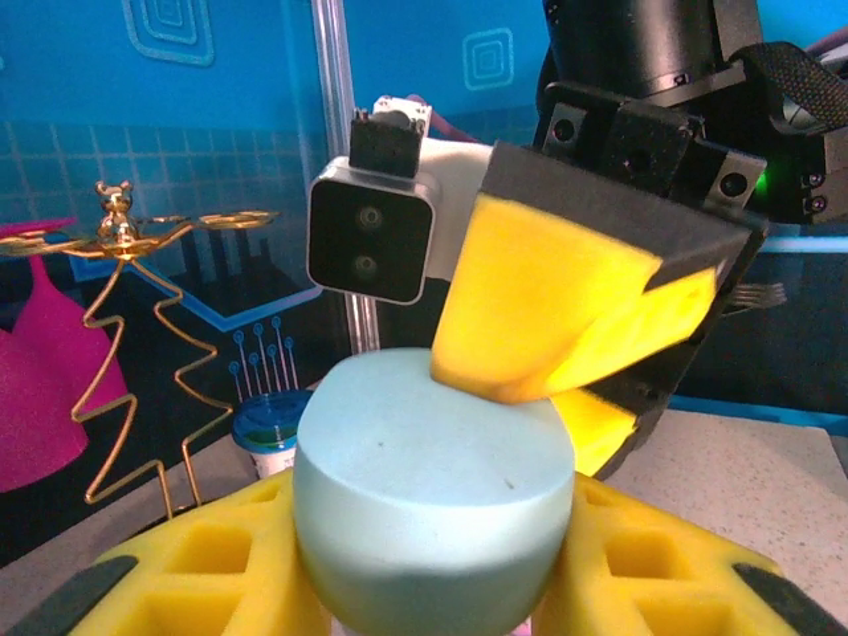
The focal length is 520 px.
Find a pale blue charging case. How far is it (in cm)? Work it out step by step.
Location: (424, 451)
Endpoints: (294, 492), (573, 492)
Apparent size = 573 - 294 = 279 px
True size ≈ 3.6 cm
Depth = focal length * true size / apparent size = 520 * 3.6 / 279 = 6.7 cm
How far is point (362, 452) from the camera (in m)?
0.06
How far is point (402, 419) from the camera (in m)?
0.07
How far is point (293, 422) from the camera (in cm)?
48.9
